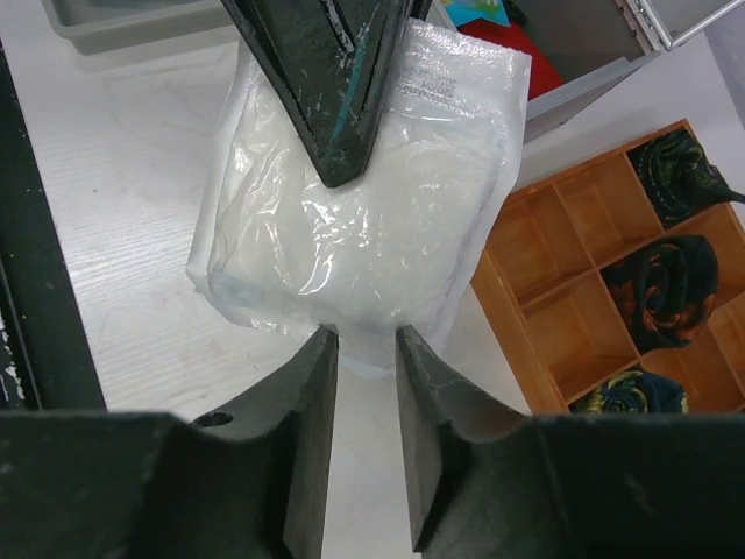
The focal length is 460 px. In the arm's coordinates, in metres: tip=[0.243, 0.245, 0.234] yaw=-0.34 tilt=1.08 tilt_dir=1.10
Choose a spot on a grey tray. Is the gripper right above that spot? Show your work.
Grey tray: pixel (99, 26)
Going straight down, the gripper lands at: (366, 332)
Error right in the image ≈ -0.157 m
Error up in the image ≈ 0.234 m
Image right, in the arm's axes = (cos(yaw), sin(yaw)) = (cos(-0.34), sin(-0.34)) = (0.943, -0.333)
Image up, in the arm's axes = (-sin(yaw), cos(yaw)) = (0.333, 0.943)
Move = error right × image right + error up × image up = -0.157 × (0.943, -0.333) + 0.234 × (0.333, 0.943) = (-0.070, 0.273) m
Target = tip + move = (0.243, 0.245) + (-0.070, 0.273) = (0.173, 0.518) m
Length of the move = √((-0.070)² + 0.273²) = 0.282 m
Lined up (within 0.02 m)? 0.282 ≥ 0.02, so no
